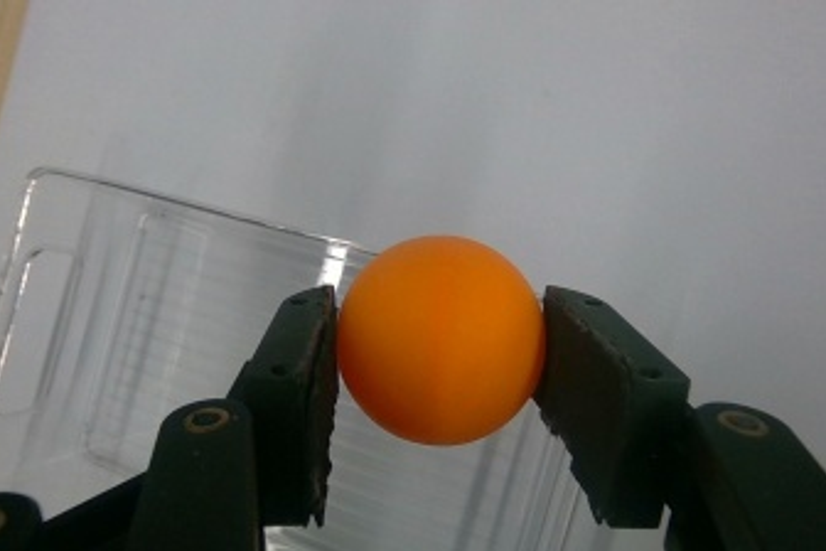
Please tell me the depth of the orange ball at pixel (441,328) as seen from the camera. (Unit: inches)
Approx. 3.2 inches.
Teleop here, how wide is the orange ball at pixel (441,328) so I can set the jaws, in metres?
Approx. 0.035 metres.
